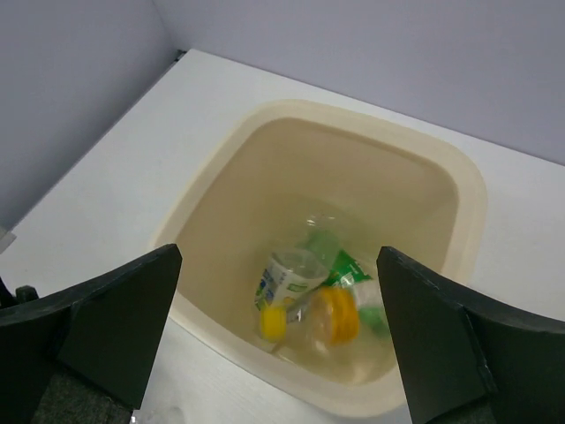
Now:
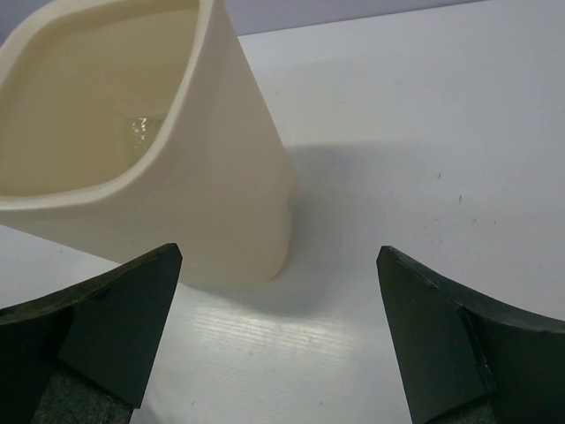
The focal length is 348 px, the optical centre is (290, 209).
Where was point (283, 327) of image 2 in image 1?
out of view
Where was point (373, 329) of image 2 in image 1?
out of view
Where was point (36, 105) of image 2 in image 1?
[231, 186]
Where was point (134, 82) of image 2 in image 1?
[312, 174]
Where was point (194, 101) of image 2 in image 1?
hidden
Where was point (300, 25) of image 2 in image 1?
[449, 127]
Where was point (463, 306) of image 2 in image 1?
on the gripper
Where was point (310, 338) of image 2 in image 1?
out of view
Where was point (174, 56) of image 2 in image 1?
[368, 179]
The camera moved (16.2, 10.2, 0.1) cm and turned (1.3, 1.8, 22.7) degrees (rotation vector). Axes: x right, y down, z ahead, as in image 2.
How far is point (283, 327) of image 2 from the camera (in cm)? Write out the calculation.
Same point in image 1: out of view, so can't triangulate
Estimated depth: about 39.0 cm
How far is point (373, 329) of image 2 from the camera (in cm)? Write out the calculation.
Same point in image 1: out of view, so can't triangulate
Estimated depth: about 36.2 cm
